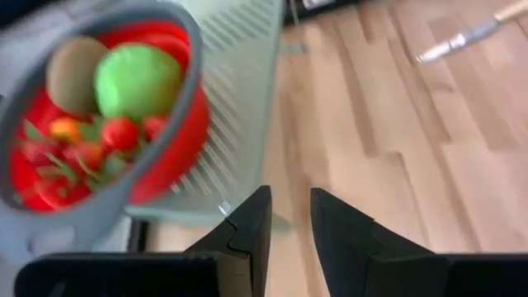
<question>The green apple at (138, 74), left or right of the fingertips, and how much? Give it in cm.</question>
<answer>left by 11.0 cm</answer>
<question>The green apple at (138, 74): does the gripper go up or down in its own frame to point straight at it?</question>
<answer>up</answer>
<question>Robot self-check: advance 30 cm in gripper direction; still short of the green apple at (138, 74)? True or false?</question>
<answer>false</answer>
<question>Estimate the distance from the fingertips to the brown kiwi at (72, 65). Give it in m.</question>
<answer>roughly 0.234 m</answer>
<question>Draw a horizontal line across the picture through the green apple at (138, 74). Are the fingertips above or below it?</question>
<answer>below</answer>
